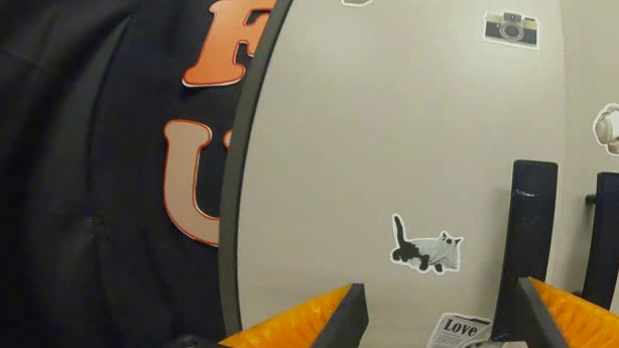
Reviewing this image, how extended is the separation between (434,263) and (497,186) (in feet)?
0.26

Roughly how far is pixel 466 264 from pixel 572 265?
0.283ft

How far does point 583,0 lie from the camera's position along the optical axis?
0.597 ft

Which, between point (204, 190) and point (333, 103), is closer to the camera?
point (333, 103)

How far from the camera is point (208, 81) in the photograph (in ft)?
2.45

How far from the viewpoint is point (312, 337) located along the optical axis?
0.353 ft

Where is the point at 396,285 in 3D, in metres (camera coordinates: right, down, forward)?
(0.056, 0.093, 0.216)

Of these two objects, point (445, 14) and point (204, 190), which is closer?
point (445, 14)

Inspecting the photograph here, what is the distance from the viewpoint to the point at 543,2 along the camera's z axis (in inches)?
7.73

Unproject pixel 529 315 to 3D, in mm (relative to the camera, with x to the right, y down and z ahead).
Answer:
(82, 71, 99)

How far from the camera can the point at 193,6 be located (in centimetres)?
79.2

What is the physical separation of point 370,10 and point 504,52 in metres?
0.12

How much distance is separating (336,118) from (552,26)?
21.3cm

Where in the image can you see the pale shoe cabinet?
(422, 176)

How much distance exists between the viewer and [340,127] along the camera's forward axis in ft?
0.79

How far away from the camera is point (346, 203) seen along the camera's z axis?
233 mm

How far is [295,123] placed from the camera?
9.85 inches
